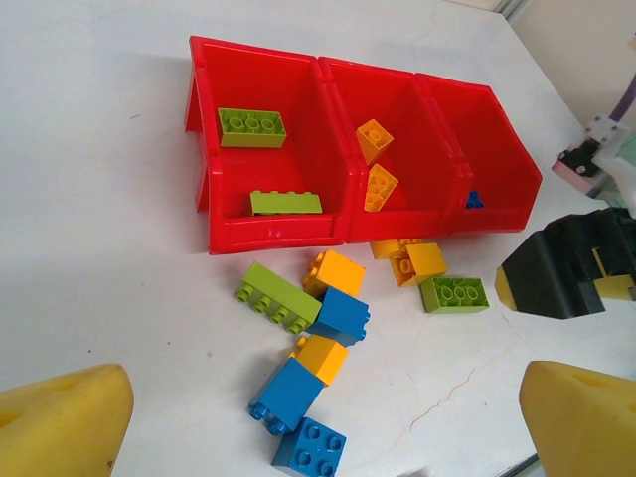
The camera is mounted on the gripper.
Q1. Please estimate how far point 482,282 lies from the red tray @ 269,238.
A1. 253mm

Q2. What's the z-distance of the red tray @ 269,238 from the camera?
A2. 312mm

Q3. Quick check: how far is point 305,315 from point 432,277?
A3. 144mm

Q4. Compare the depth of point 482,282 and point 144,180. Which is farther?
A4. point 482,282

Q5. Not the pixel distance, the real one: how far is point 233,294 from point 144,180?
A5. 125mm

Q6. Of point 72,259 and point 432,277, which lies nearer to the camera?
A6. point 72,259

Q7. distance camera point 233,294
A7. 315mm

